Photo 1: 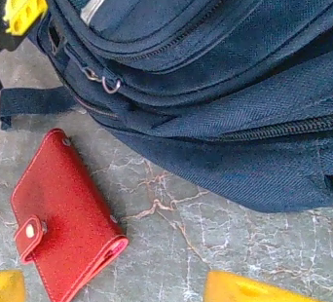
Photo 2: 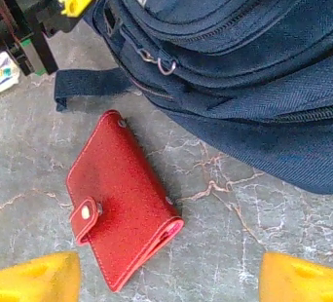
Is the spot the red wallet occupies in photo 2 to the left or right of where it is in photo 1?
right

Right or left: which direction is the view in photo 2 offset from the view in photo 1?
left

